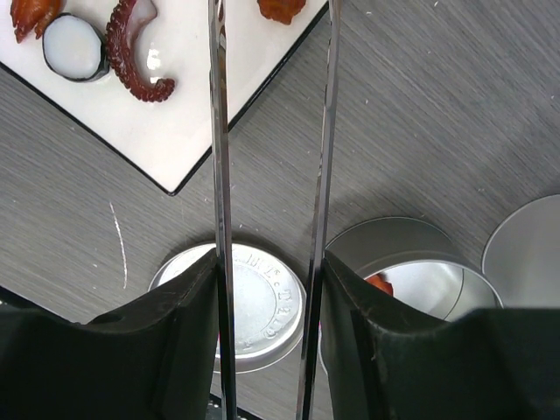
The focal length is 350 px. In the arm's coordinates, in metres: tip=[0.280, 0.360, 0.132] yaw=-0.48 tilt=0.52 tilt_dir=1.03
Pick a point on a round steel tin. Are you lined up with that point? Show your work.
Round steel tin: at (269, 293)
Where the gripper would land: (267, 182)
Error right in the image ≈ 0.001 m
Error up in the image ≈ -0.101 m
Image right, in the arm's axes = (cos(yaw), sin(yaw)) = (cos(-0.48), sin(-0.48)) = (0.887, -0.462)
Image up, in the arm's axes = (-sin(yaw), cos(yaw)) = (0.462, 0.887)
Move = error right * image right + error up * image up = 0.001 * (0.887, -0.462) + (-0.101) * (0.462, 0.887) = (-0.046, -0.090) m
Target = tip + move = (0.280, 0.360) + (-0.046, -0.090) = (0.234, 0.270) m
Length of the move = sqrt((-0.046)^2 + (-0.090)^2) = 0.101 m
Lined up (within 0.02 m)? 0.101 >= 0.02, so no
